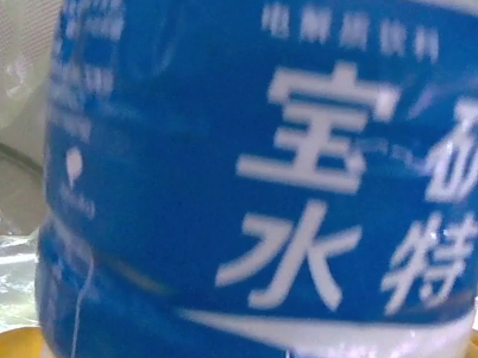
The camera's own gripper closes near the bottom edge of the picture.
Q1. Could you estimate how far the blue-capped bottle is from the fingertips of the gripper, in cm? Round it. Just the number.
A1. 4

